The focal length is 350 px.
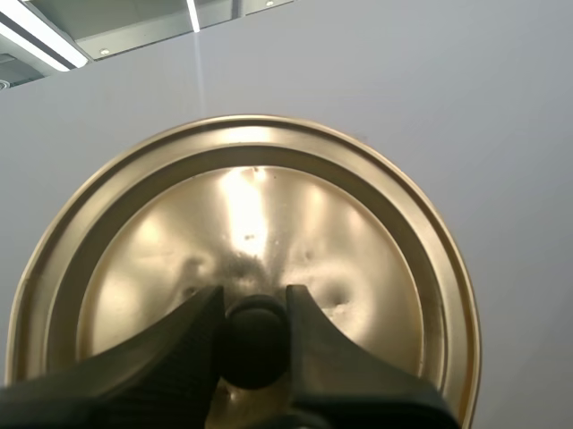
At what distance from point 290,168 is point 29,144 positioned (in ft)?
0.969

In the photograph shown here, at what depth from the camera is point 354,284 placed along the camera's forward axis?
0.467ft

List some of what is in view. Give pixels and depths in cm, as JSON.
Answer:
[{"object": "lid", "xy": [269, 206], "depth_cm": 14.5}]

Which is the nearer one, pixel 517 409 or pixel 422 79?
pixel 422 79

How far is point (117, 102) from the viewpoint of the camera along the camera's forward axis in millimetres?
322

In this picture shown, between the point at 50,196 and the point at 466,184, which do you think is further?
the point at 466,184

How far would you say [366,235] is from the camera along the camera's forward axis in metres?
0.145

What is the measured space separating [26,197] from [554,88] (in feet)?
1.827

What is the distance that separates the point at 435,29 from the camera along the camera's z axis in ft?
1.180

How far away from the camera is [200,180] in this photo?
146 millimetres

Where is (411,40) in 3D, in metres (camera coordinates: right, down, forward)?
(0.122, -0.177, 0.354)

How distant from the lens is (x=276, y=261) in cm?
14.2

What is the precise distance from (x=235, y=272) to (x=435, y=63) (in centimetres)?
33.1

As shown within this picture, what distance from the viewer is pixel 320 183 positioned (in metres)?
0.147

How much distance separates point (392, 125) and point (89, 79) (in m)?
0.296

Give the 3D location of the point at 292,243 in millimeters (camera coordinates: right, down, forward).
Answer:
(0, 13, 143)

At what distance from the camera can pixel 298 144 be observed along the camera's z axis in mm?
141

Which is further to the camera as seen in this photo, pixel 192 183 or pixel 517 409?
pixel 517 409
